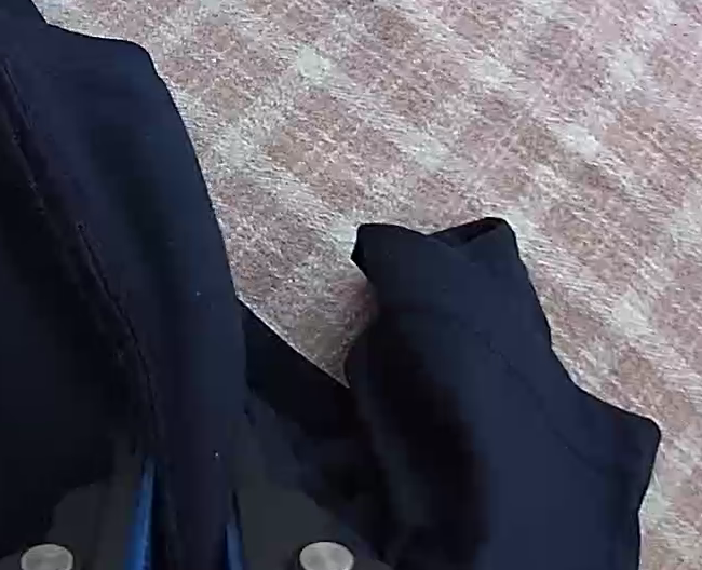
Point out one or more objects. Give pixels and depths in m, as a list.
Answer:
- sleeve [487, 360]: 0.175 m

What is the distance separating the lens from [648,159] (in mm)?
227

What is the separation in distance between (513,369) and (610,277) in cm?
6.5

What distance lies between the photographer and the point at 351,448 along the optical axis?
188 mm

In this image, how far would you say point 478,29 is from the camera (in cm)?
23.2

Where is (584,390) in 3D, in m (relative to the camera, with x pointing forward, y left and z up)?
(0.198, -0.074, -0.032)

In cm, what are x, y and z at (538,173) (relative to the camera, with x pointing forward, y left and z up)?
(22.4, -6.6, 3.7)

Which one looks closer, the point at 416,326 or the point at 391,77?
the point at 416,326

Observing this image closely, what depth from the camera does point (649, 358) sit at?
0.703 ft

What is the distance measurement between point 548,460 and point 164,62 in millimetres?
183

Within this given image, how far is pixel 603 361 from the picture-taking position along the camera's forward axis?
8.40 inches

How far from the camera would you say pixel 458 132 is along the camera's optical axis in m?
0.224

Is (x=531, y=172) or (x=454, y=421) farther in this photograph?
(x=531, y=172)

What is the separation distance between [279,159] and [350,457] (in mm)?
100

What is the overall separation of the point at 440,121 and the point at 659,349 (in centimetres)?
11.0

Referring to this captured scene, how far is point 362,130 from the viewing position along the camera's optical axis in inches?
8.77

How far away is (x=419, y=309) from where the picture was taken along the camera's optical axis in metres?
0.176
